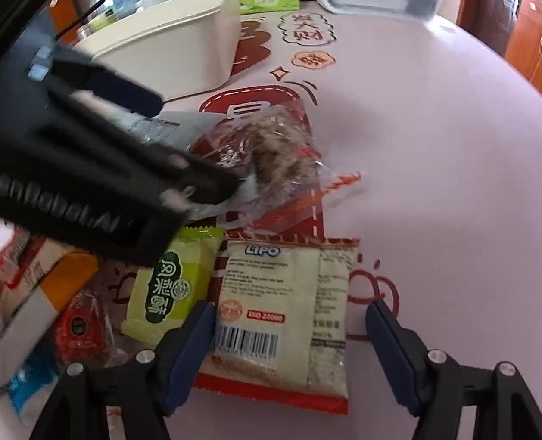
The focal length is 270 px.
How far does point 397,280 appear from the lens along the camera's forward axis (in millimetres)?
123

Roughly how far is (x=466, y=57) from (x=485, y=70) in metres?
0.04

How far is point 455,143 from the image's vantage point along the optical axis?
0.17 metres

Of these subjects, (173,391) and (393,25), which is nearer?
(173,391)

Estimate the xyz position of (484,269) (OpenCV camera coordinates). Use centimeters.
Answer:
(12.5, 2.8, 11.6)

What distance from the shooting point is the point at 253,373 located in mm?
95

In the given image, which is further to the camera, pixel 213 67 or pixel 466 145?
pixel 213 67

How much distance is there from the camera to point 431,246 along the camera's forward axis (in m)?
0.13

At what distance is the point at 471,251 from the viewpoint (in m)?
0.12

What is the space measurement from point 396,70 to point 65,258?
340 millimetres

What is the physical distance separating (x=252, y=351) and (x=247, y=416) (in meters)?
0.04

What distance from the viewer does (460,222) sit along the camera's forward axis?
0.440 feet

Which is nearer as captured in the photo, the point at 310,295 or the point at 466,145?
the point at 310,295

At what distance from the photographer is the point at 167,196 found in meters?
0.07

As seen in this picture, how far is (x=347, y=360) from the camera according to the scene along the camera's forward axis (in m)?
0.11

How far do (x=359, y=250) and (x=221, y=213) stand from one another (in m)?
0.08

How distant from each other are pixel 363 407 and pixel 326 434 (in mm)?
21

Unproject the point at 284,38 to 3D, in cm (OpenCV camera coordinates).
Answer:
(1.4, -26.3, 31.4)

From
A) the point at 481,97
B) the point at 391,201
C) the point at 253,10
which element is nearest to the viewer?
the point at 391,201

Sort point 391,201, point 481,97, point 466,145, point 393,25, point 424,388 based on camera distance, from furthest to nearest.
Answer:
point 393,25
point 481,97
point 466,145
point 391,201
point 424,388

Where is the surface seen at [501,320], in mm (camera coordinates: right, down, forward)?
(130, 56, 98)

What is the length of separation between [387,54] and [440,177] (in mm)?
217

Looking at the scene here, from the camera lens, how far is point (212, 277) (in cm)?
13.3
